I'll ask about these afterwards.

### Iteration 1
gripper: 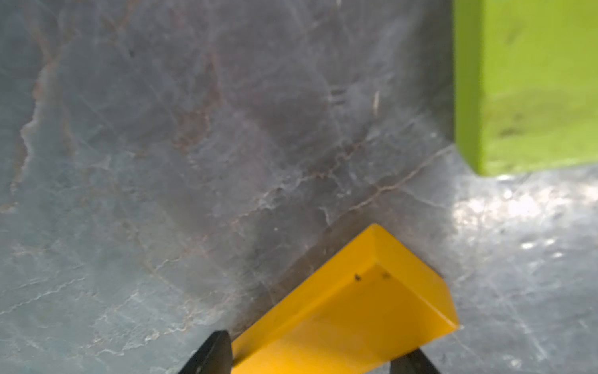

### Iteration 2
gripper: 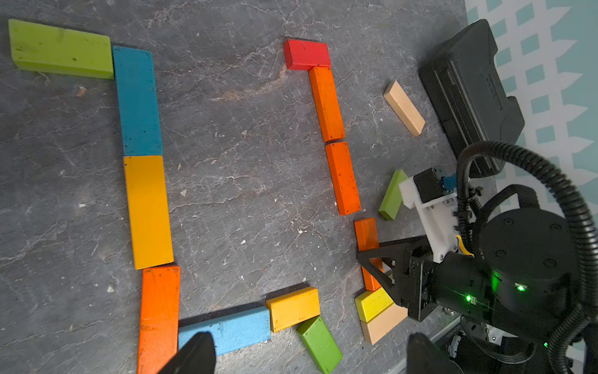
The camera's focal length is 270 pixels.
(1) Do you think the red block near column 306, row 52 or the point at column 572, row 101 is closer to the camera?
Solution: the red block near column 306, row 52
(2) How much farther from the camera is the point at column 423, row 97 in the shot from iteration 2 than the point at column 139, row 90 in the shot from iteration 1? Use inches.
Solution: 16.4 in
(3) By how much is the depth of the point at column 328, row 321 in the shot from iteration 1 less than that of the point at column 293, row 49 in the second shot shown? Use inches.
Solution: 10.4 in
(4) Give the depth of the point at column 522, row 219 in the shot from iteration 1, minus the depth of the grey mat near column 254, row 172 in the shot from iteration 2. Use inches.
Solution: -9.4 in
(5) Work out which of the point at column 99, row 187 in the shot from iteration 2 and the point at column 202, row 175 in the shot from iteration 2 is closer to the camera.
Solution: the point at column 99, row 187 in the shot from iteration 2
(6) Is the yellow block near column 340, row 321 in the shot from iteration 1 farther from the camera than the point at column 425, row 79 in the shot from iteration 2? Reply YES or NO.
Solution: NO
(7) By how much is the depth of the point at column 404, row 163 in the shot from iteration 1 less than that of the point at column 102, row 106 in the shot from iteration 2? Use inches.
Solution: 6.9 in
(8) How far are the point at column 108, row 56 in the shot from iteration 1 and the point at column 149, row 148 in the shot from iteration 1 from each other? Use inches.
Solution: about 0.9 in
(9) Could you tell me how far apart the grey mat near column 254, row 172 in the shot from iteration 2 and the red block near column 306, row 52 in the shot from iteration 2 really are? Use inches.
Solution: about 6.3 in
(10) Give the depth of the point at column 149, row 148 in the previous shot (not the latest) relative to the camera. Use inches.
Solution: about 3.0 in
